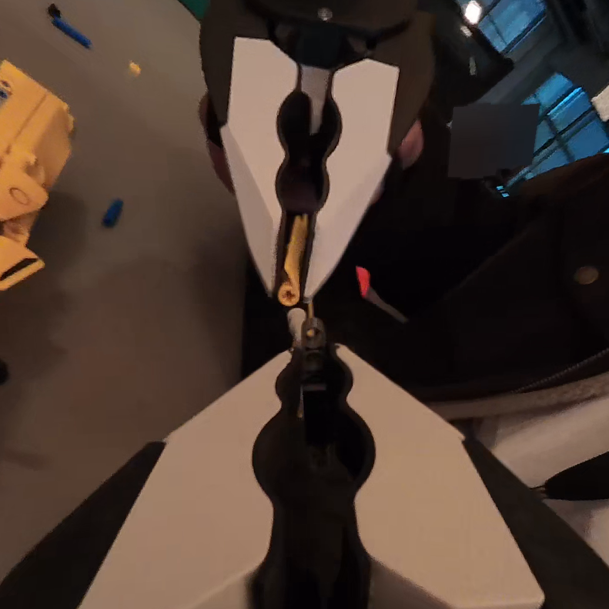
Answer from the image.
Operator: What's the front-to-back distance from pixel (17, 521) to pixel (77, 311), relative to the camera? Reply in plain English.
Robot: Measured from the camera, pixel (77, 311) sits behind pixel (17, 521) by 0.075 meters.
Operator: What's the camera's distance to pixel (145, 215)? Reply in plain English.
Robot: Looking through the camera, pixel (145, 215) is about 0.300 meters away.
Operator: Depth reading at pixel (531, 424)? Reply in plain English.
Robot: The range from the camera to pixel (531, 424) is 0.315 meters.
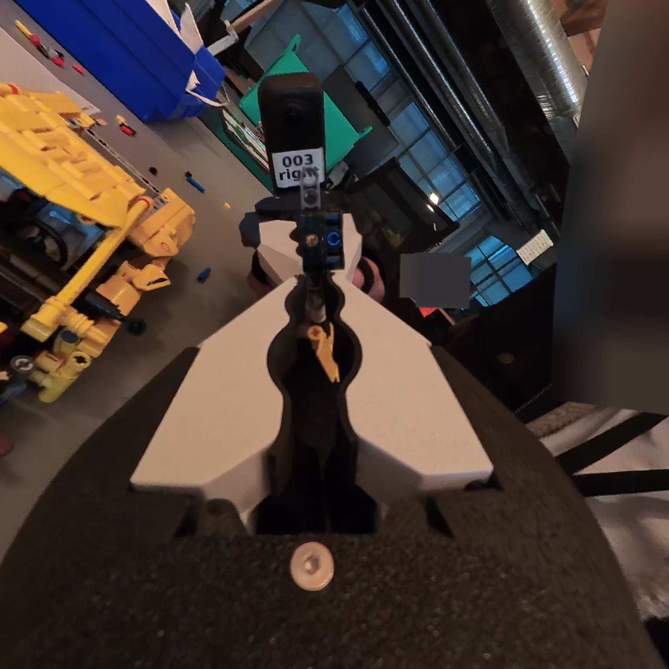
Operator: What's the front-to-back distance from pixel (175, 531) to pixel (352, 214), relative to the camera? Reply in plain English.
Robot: Measured from the camera, pixel (352, 214) sits behind pixel (175, 531) by 0.191 meters.
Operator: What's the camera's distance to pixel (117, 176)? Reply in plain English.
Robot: Looking through the camera, pixel (117, 176) is about 0.161 meters away.
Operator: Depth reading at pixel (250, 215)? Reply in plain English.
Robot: The range from the camera to pixel (250, 215) is 0.265 meters.
